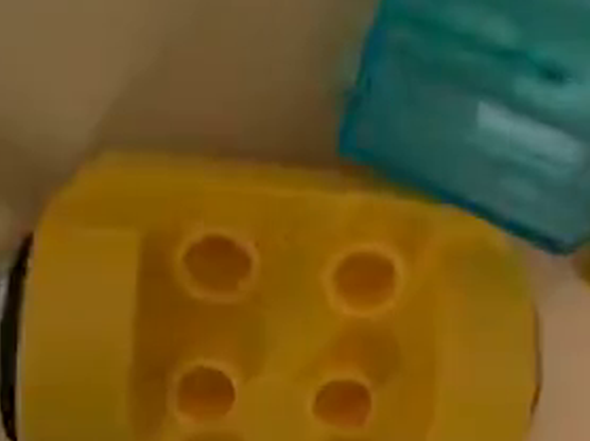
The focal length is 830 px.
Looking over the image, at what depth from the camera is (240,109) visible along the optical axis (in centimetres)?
10.9

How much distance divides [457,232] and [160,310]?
3.5 centimetres

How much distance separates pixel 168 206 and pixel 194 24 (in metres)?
0.025

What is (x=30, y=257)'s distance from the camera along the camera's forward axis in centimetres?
9.4

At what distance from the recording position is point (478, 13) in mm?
95

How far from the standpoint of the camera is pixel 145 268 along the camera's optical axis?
9.3 cm

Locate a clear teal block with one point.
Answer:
(527, 43)

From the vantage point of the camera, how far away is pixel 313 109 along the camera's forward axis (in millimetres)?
110

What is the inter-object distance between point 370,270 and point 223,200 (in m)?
0.018

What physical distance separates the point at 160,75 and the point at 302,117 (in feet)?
0.062

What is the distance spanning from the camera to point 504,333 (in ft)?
0.301

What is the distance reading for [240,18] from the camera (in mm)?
105

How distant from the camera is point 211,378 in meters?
0.097

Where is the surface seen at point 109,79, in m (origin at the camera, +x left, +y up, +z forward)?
(0.023, 0.018, 0.107)

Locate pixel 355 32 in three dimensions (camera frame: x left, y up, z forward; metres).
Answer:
(-0.007, 0.023, 0.107)
